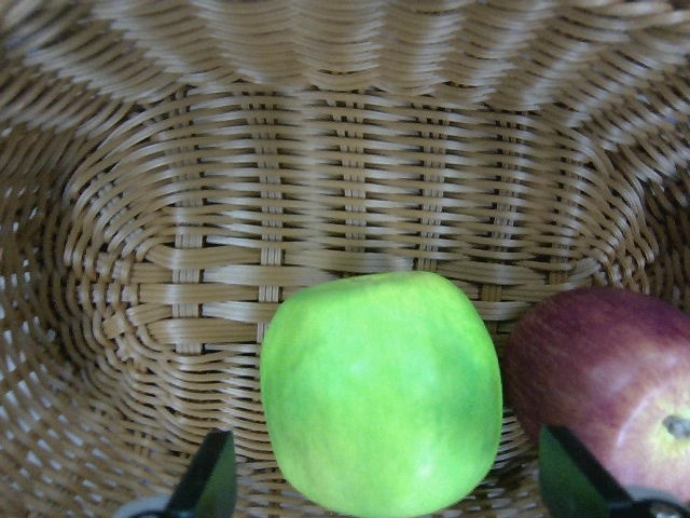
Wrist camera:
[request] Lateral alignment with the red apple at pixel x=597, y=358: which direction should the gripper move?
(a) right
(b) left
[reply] (a) right
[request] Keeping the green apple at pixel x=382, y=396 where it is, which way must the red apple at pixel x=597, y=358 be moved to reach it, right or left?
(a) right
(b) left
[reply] (b) left
